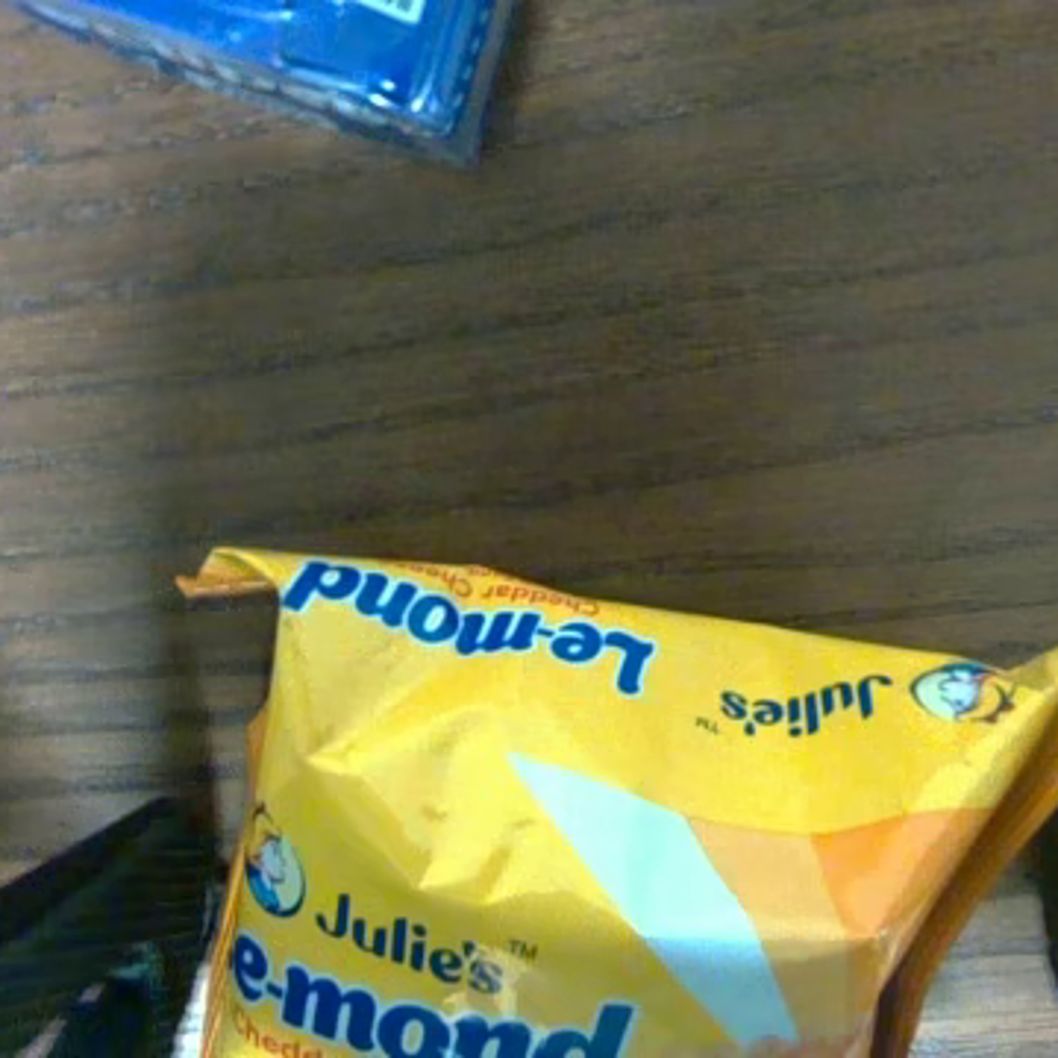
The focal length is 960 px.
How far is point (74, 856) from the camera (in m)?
0.08
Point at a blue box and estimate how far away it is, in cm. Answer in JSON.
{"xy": [374, 69], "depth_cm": 6.7}
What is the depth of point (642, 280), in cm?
9.0
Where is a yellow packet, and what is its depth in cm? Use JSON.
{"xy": [636, 827], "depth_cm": 6.7}
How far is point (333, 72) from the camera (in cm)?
6.7
